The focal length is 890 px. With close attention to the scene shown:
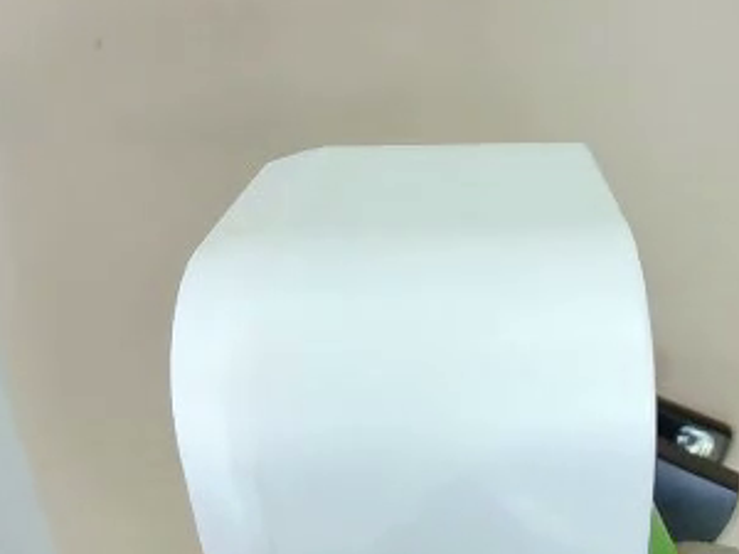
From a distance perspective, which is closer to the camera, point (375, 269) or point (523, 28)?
point (375, 269)

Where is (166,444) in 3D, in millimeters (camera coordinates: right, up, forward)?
(-83, -69, 355)

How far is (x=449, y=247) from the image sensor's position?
8.7 cm

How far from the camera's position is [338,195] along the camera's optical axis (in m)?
0.102

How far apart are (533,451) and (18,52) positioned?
0.300 metres

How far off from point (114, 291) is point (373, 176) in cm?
25.3

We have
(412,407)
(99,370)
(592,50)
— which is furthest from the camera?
(99,370)

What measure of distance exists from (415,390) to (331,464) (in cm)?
1.1

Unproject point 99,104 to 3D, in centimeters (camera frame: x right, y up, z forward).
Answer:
(-10.2, 6.4, 32.1)

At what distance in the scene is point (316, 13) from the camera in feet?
0.996

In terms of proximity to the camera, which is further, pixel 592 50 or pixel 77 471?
pixel 77 471

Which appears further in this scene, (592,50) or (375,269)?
(592,50)

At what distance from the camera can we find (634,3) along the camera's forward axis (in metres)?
0.290

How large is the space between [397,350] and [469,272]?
0.034 ft

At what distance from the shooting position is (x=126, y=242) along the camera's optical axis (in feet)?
1.096

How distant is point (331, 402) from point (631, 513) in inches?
1.26

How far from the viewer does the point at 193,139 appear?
0.320m

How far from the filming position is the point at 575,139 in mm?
304

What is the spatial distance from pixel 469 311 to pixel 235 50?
24.9 centimetres

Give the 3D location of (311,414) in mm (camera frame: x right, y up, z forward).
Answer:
(-5, -13, 83)

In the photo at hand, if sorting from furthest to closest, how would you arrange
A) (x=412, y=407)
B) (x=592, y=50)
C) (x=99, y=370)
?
(x=99, y=370)
(x=592, y=50)
(x=412, y=407)

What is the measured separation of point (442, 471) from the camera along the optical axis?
3.29 inches

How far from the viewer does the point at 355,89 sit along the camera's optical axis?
0.309m
